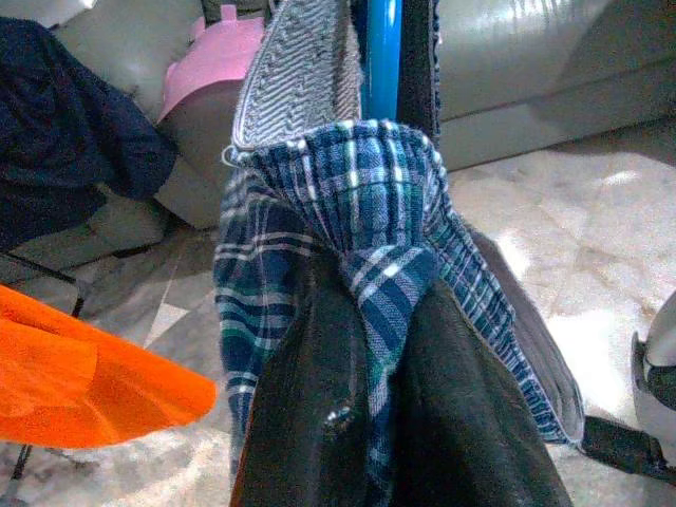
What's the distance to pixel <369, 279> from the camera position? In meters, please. Close to 0.066 meters.
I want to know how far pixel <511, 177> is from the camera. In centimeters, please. It's 108.5 centimeters away.
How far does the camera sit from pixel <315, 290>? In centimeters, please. About 7.0 centimeters.
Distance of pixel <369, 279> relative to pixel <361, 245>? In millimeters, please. Close to 8 millimeters.
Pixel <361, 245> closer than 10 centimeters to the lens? yes
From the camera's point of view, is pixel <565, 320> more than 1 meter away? no
